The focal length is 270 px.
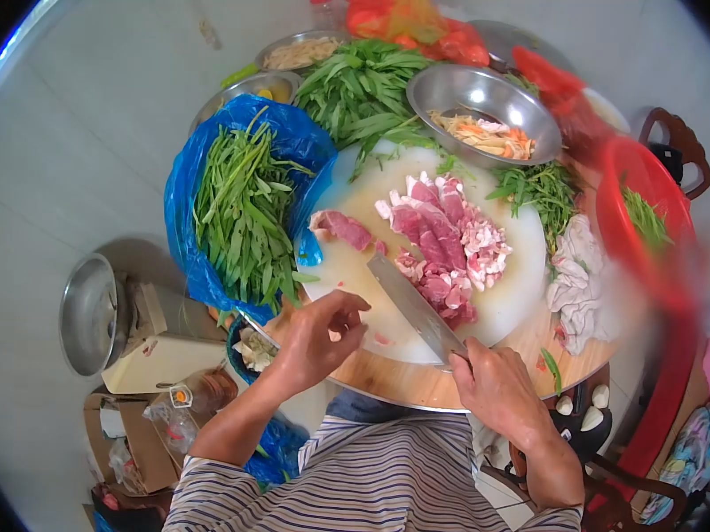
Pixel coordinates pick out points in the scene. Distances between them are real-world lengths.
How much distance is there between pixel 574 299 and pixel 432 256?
25.8 centimetres

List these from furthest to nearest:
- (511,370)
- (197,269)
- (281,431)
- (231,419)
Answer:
(281,431)
(197,269)
(231,419)
(511,370)

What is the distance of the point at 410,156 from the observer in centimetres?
46.6

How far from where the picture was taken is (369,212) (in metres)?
0.444

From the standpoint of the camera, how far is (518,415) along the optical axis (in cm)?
21.0

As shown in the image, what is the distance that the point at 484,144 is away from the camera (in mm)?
416

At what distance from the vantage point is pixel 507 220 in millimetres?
405

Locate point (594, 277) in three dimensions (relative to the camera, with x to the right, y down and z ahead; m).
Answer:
(0.410, 0.017, 0.335)

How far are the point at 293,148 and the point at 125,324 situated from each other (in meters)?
0.664

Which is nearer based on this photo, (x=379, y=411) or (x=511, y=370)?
(x=511, y=370)

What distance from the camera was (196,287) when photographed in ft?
1.224

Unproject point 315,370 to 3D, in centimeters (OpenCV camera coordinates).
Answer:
(-4.3, 11.5, 28.3)

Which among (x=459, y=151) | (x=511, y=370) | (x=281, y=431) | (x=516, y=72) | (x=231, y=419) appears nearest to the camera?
(x=511, y=370)

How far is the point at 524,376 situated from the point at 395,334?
0.189 meters

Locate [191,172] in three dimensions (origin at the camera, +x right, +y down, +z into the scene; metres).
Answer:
(-0.279, -0.160, 0.385)

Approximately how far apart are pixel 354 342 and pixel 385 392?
13.0 cm

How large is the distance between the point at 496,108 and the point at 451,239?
346mm

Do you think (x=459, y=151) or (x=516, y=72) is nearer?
(x=459, y=151)

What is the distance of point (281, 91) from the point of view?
1.885 ft

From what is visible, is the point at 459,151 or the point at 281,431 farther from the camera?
the point at 281,431

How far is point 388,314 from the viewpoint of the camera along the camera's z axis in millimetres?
388

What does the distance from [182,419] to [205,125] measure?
4.020 ft

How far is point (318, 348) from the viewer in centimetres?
28.4
